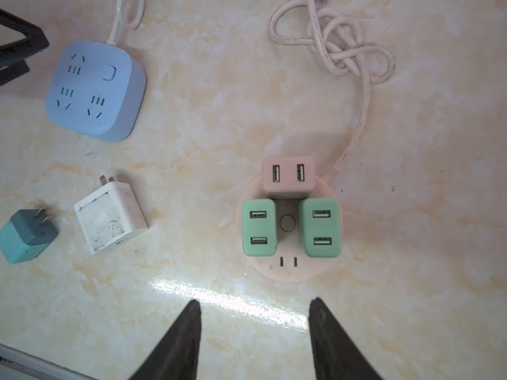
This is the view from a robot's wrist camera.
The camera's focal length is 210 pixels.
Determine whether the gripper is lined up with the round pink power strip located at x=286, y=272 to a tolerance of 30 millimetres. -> No
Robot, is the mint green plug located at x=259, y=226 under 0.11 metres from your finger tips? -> Yes
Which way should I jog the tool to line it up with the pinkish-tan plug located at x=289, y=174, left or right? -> That's right.
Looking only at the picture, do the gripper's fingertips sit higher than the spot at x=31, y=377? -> Yes.
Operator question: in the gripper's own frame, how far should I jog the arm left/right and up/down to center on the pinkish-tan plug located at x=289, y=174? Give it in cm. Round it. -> Move the gripper 3 centimetres right and 3 centimetres up.
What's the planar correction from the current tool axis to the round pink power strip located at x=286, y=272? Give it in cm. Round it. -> You'd move 3 centimetres right and 6 centimetres down.
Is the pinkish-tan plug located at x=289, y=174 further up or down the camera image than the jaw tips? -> In the camera image, the pinkish-tan plug located at x=289, y=174 appears further up.
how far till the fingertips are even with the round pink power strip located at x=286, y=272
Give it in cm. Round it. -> Close to 8 centimetres.
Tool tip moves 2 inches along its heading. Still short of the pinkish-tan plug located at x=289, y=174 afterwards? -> Yes
